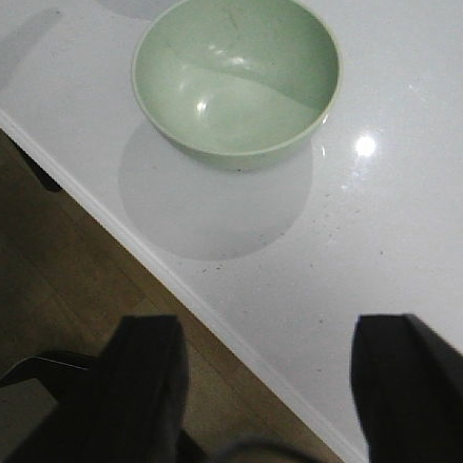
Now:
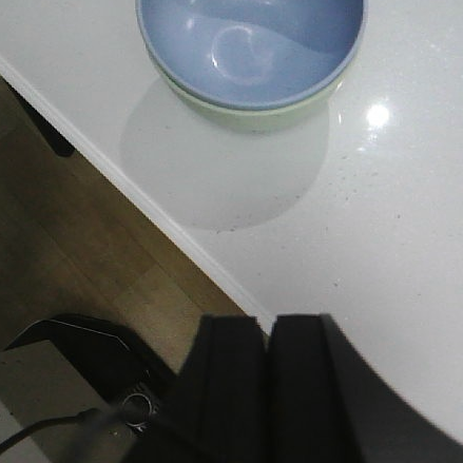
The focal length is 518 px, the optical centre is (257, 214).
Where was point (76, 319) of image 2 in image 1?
[64, 355]
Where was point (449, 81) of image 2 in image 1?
[427, 120]
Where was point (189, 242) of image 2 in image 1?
[175, 280]
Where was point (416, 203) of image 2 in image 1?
[397, 238]
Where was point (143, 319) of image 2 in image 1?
hidden
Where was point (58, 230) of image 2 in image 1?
[46, 265]
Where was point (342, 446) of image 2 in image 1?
on the gripper
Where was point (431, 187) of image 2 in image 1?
[412, 223]
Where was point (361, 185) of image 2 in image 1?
[344, 221]
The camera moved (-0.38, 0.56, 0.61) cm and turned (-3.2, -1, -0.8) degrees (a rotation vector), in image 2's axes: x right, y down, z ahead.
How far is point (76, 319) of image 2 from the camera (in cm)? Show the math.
In image 1: (64, 355)
Lens distortion: small
Without the rotation = (64, 355) rotated by (3.2, 1, 0.8) degrees = (75, 321)
Parallax in y = 321 - 319 = 2 px, too small to triangulate
Estimated depth ~ 105.4 cm
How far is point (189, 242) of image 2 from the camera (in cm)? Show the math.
In image 1: (175, 280)
Lens distortion: small
Without the rotation = (175, 280) rotated by (3.2, 1, 0.8) degrees = (184, 250)
Parallax in y = 250 - 242 = 8 px, too small to triangulate
Estimated depth ~ 33.3 cm
